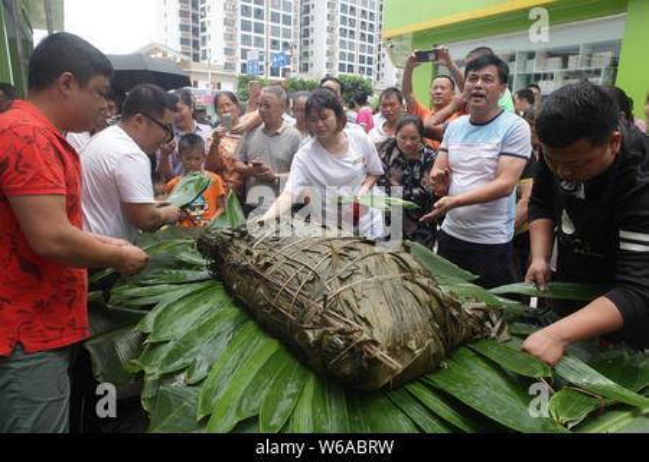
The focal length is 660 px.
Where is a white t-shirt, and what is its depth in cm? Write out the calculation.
Pixel: (482, 171)
Edge pixels: (476, 243), (491, 120)
Size in the image = sqrt((491 - 476)^2 + (243 - 120)^2) = 124 px
Physical size: about 59.8 cm
Depth = focal length * physical size / size in the image = 660 * 59.8 / 124 = 318.3 cm
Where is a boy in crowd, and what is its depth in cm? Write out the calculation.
Pixel: (209, 195)
Edge pixels: (189, 133), (205, 223)
Size in the image = sqrt((205 - 189)^2 + (223 - 133)^2) = 91 px
Physical size: about 51.3 cm
Depth = focal length * physical size / size in the image = 660 * 51.3 / 91 = 372.1 cm
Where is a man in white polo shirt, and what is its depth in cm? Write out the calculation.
Pixel: (482, 176)
Edge pixels: (479, 283), (488, 55)
Size in the image = sqrt((488 - 479)^2 + (283 - 55)^2) = 228 px
Physical size: about 110.2 cm
Depth = focal length * physical size / size in the image = 660 * 110.2 / 228 = 319.0 cm
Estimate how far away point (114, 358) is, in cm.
229.3
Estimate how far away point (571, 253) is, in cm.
234.2
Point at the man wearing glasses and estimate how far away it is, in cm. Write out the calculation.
Pixel: (129, 168)
Edge pixels: (111, 236), (149, 85)
Size in the image = sqrt((149 - 111)^2 + (236 - 85)^2) = 156 px
Physical size: about 63.1 cm
Depth = focal length * physical size / size in the image = 660 * 63.1 / 156 = 267.0 cm
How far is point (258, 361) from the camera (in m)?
2.04
